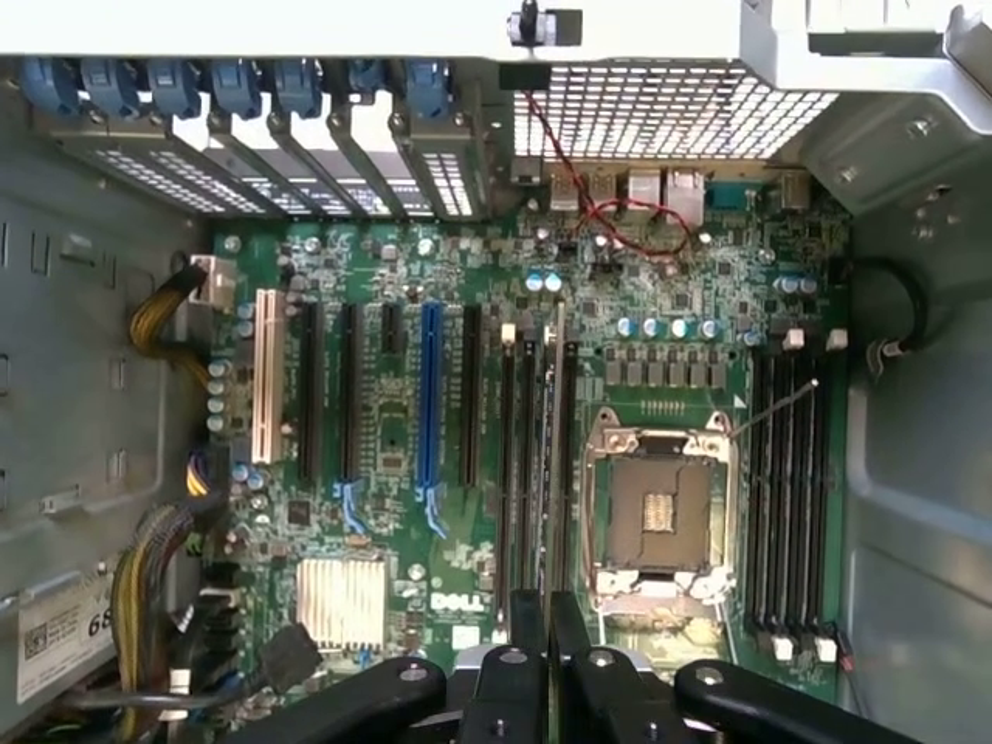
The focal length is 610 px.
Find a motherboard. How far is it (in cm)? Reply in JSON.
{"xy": [462, 414], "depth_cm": 30.6}
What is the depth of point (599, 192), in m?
0.29
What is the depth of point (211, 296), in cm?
29.1
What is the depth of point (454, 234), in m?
0.31
